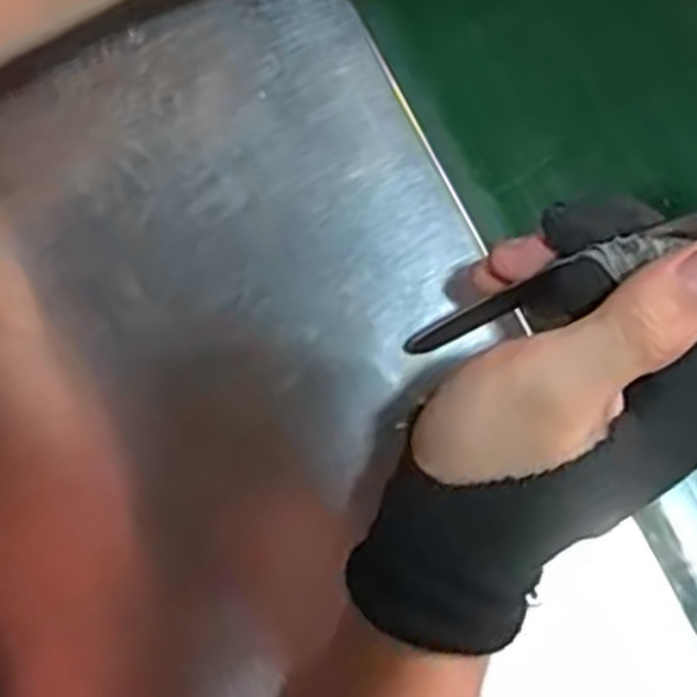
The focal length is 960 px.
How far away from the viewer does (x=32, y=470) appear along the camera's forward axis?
0.466 meters

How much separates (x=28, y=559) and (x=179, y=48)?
0.812 feet

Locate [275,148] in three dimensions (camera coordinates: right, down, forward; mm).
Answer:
(-28, -78, 371)

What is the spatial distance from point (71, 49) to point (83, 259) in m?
0.088

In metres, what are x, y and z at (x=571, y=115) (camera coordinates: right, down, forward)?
(0.100, -0.104, 0.414)

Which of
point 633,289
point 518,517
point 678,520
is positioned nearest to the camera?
point 633,289

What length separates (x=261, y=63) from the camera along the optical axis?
37.5 centimetres

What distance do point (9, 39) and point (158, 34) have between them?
65mm

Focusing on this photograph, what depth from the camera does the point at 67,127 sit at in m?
0.382

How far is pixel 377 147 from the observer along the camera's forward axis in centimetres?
36.6

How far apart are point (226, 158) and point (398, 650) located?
0.632ft

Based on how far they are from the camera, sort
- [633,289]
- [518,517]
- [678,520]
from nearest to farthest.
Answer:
[633,289] < [518,517] < [678,520]

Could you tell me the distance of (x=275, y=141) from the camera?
0.372 m

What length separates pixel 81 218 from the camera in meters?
0.378

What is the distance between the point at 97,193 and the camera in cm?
37.8

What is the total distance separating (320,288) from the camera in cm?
35.8

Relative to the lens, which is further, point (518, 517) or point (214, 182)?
point (214, 182)

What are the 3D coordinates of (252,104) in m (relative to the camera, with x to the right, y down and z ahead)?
(-0.038, -0.097, 0.374)

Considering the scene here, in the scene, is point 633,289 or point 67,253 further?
point 67,253

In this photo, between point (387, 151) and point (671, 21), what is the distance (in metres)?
0.145

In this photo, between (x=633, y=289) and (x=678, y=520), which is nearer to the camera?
(x=633, y=289)

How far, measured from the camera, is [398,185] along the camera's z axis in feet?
1.191

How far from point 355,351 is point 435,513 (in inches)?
3.86
